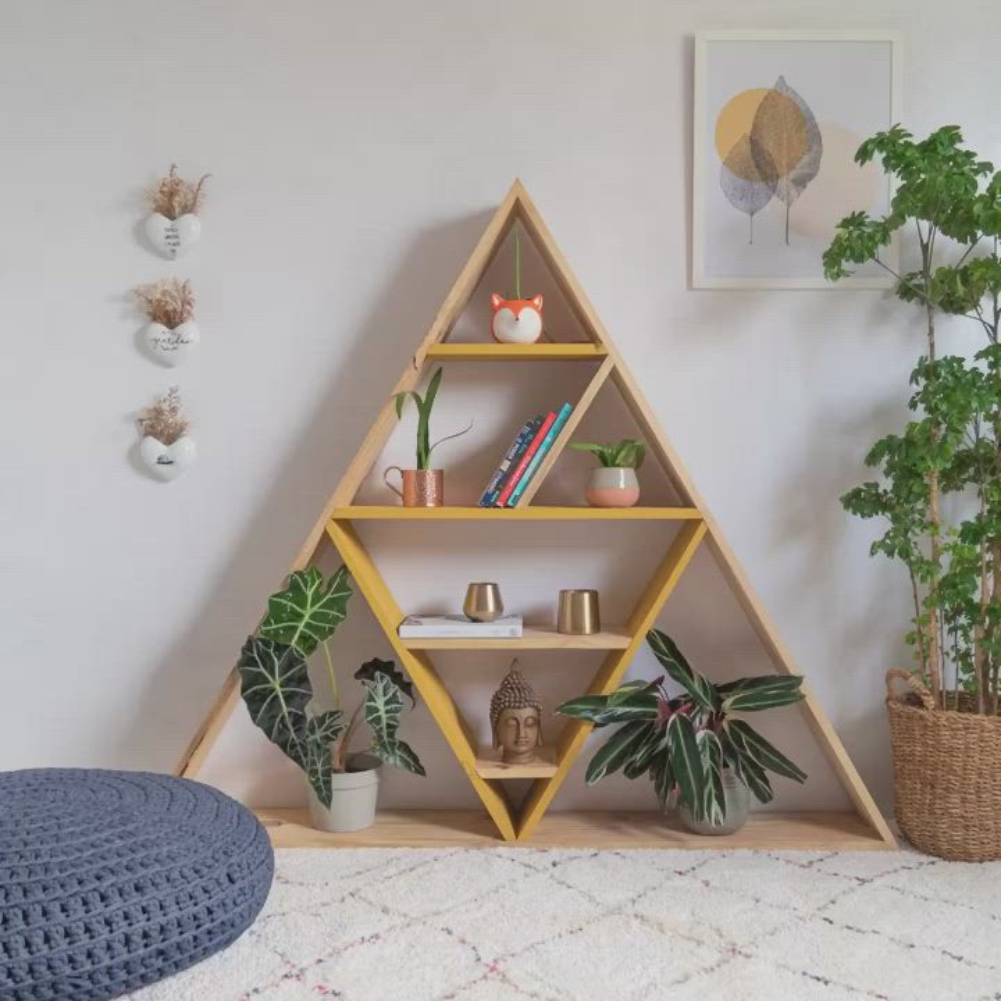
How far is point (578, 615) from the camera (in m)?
2.027
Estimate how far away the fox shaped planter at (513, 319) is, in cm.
199.6
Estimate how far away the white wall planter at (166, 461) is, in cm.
218.8
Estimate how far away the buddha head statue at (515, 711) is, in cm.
199.4
